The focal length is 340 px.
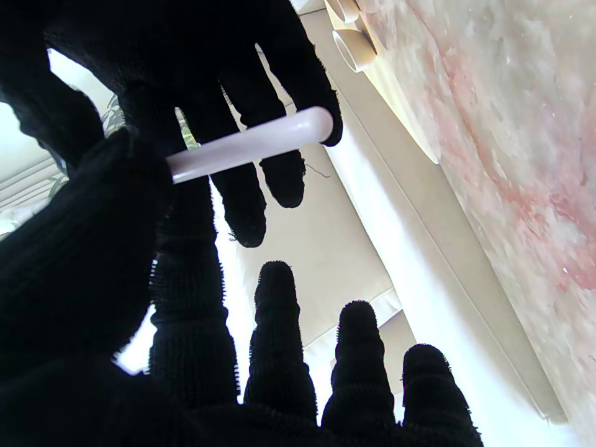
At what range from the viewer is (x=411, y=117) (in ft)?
1.93

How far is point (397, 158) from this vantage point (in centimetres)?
56.9

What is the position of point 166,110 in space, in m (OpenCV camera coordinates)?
(-0.060, -0.051, 0.150)

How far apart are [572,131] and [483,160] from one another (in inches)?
5.88

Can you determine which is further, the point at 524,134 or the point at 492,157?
the point at 492,157

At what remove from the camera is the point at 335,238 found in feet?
1.77

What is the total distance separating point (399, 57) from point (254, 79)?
1.562 feet

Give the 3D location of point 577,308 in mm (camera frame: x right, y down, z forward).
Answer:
(244, 75, 316)

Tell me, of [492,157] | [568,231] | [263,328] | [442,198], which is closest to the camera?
[263,328]

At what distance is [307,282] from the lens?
0.51m

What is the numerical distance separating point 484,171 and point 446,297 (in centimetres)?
17.3

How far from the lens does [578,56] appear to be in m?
0.23

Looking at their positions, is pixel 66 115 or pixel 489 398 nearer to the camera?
pixel 66 115

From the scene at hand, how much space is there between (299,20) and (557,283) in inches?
13.12

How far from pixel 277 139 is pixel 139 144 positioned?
40 mm

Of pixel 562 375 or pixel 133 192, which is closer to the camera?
pixel 133 192

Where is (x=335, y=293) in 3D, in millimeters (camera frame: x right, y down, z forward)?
(54, 103, 506)

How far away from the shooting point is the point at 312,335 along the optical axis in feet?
1.58

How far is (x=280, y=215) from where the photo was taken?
0.56m

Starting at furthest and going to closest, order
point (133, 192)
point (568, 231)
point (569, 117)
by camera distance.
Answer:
1. point (568, 231)
2. point (569, 117)
3. point (133, 192)

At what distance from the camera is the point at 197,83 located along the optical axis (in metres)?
0.15

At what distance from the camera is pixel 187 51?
14.5 centimetres

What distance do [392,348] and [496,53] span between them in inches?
14.04
